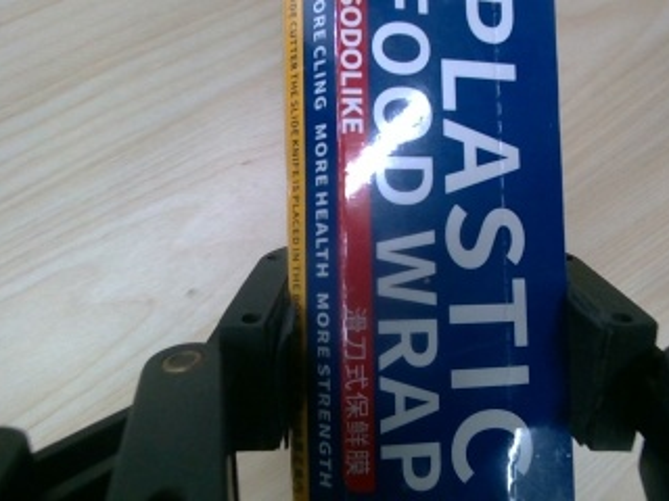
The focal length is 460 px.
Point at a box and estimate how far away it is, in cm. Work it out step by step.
Location: (429, 278)
Opposite edges: (288, 252), (564, 246)
Size in pixels = √((564 - 288)² + (252 - 246)²) = 276 px
True size ≈ 5.2 cm
Depth = focal length · true size / size in pixels = 460 · 5.2 / 276 = 8.7 cm
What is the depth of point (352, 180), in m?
0.081
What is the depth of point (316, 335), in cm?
8.1
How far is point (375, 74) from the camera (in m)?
0.083
